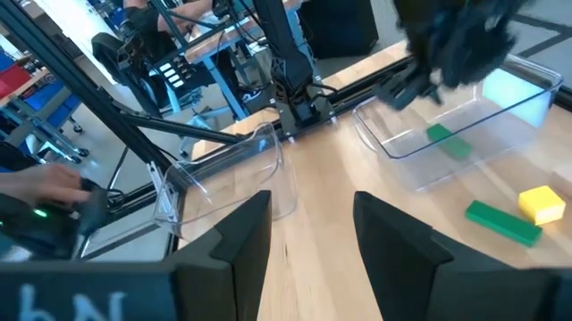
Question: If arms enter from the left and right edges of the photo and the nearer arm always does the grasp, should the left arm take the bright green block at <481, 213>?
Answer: no

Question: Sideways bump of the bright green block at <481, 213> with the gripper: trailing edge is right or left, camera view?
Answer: left

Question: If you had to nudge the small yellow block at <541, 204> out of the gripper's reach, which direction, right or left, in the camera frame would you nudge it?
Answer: right

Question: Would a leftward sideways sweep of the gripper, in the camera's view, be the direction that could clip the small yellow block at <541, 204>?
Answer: no

